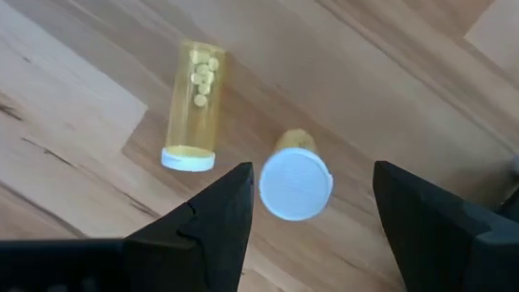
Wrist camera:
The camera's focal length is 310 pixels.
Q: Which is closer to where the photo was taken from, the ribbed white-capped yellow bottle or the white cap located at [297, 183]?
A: The nearer one is the white cap.
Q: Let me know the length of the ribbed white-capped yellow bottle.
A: Around 6.9 centimeters long.
